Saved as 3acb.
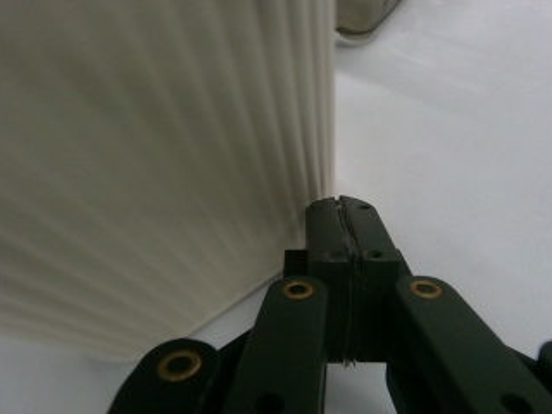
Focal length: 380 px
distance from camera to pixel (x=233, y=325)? Somewhere near 9.7 centimeters.
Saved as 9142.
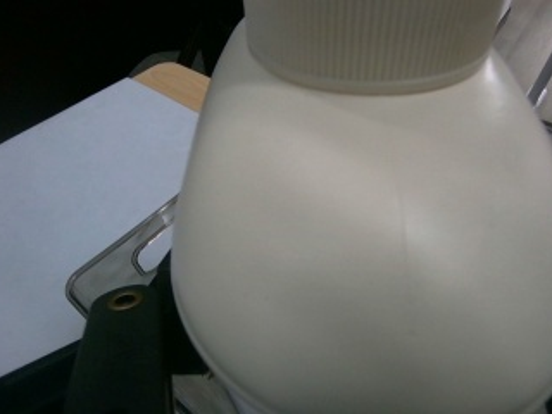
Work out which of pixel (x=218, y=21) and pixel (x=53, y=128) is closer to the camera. Pixel (x=53, y=128), I think.
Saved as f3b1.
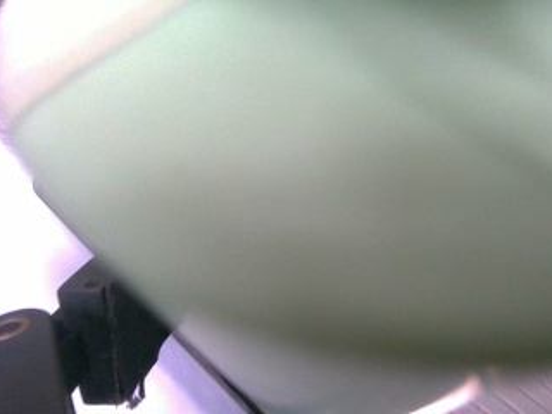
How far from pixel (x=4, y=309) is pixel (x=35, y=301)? About 1.6 centimeters.
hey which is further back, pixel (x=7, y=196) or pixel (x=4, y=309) Pixel (x=7, y=196) is further.
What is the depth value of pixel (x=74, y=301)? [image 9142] It's 19.5 centimeters away.
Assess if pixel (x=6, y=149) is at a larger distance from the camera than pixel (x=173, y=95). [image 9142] No
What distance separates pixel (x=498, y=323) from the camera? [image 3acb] Around 10.5 centimeters.
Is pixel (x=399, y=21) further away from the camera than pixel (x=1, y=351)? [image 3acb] Yes
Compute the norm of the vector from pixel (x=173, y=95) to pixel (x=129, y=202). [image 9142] Best guess: 17.3 centimeters.
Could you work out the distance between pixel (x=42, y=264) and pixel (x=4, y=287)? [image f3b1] About 2.1 centimeters.
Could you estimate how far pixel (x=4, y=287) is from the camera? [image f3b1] Roughly 22.5 centimeters from the viewpoint.
